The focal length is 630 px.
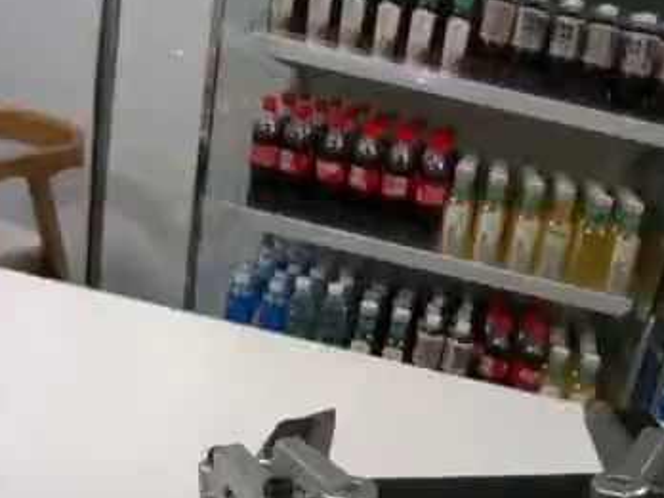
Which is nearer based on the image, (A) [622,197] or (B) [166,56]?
(A) [622,197]

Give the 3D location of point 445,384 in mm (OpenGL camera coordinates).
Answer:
(110, -131, -600)

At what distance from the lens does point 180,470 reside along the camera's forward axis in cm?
43.2

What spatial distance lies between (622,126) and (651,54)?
15.0 centimetres

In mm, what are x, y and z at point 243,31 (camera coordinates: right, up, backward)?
(-162, 415, -1288)

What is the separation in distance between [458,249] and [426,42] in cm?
42.3

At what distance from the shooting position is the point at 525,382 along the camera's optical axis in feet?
4.37

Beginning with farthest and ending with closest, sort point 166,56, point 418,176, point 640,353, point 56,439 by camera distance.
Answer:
point 166,56 > point 418,176 > point 640,353 > point 56,439

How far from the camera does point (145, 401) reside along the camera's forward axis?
50.9 cm

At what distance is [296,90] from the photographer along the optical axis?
66.13 inches

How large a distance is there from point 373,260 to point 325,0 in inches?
23.64

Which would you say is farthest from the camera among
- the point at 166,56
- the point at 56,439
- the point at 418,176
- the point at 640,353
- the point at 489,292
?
the point at 166,56

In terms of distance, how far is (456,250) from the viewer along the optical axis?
1333 millimetres

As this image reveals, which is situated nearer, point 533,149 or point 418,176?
point 418,176

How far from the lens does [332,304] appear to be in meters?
1.42

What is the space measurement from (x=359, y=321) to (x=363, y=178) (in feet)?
1.03

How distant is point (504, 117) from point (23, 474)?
4.614 feet

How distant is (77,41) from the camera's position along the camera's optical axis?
6.872ft

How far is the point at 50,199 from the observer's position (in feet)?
5.45

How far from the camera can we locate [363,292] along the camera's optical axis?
1500 millimetres

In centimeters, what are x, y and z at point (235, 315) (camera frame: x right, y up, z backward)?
(-20.9, -15.1, -147.7)

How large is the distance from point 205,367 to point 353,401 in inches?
5.23

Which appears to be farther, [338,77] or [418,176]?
[338,77]
